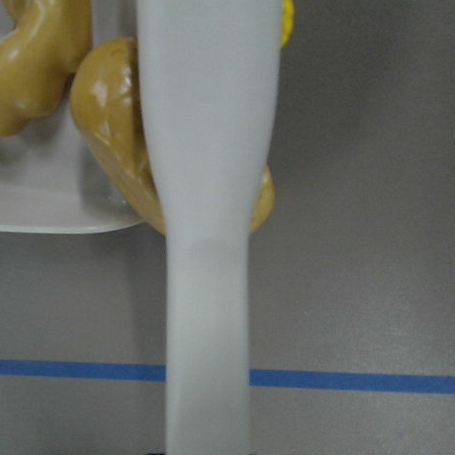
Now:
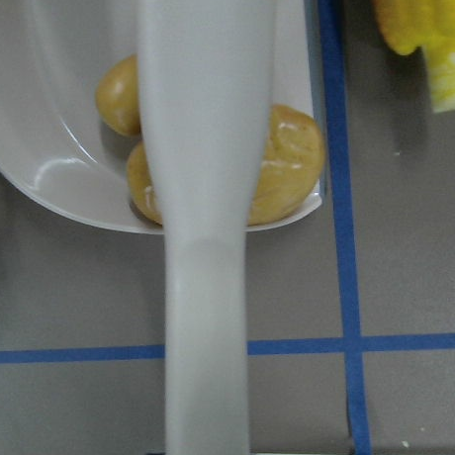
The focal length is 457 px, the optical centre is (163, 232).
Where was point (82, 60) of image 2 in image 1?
out of view
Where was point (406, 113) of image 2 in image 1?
hidden
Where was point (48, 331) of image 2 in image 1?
out of view
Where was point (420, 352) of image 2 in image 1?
[270, 383]
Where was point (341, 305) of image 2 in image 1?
hidden
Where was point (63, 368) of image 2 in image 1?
out of view
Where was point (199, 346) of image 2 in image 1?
moved
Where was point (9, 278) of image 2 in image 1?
out of view
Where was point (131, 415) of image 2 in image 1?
out of view
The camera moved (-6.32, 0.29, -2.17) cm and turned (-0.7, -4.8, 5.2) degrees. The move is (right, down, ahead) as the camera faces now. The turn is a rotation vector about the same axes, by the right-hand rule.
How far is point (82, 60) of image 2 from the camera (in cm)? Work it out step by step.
Same point in image 1: out of view, so can't triangulate
Depth: about 25.9 cm
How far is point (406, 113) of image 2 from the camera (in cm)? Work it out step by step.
Same point in image 1: hidden, so can't triangulate
Depth: about 22.9 cm
